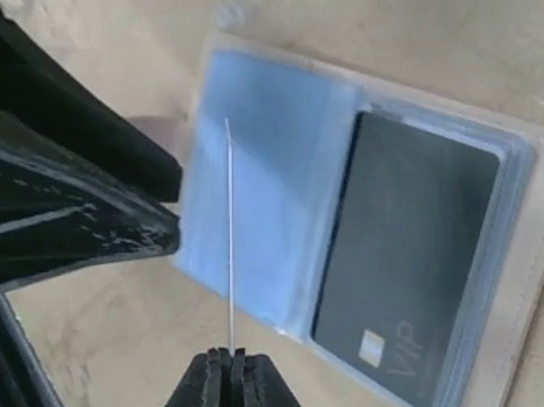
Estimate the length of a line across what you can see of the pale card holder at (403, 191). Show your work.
Physical size ≈ 9.9 cm
Edge pixels: (321, 355), (401, 86)
Size in the image = √((401 - 321)² + (355 - 86)²) = 281 px
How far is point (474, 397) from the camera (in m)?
0.223
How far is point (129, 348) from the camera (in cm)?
36.1
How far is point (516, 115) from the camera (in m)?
0.209
